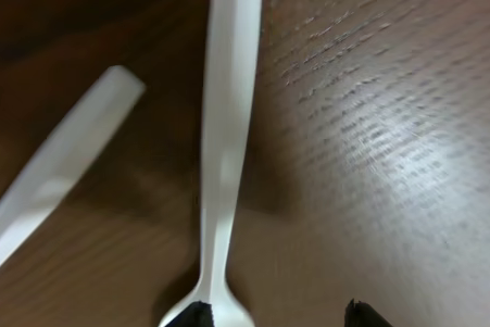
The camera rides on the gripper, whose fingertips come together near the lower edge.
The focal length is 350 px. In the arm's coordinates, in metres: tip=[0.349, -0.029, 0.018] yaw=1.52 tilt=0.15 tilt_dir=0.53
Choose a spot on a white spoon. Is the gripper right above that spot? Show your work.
White spoon: at (227, 60)
Where the gripper would land: (265, 248)
Gap right in the picture ≈ -0.009 m
Gap up in the picture ≈ 0.062 m
Picture right, in the arm's axes = (cos(yaw), sin(yaw)) = (cos(1.52), sin(1.52)) = (0.051, 0.999)
Picture up, in the arm's axes = (-sin(yaw), cos(yaw)) = (-0.999, 0.051)
Move = gap right × picture right + gap up × picture up = -0.009 × (0.051, 0.999) + 0.062 × (-0.999, 0.051) = (-0.062, -0.006) m
New position = tip + move = (0.349, -0.029) + (-0.062, -0.006) = (0.287, -0.035) m
Distance to move = √((-0.062)² + (-0.006)²) = 0.062 m
Lined up (within 0.02 m)? 0.062 ≥ 0.02, so no
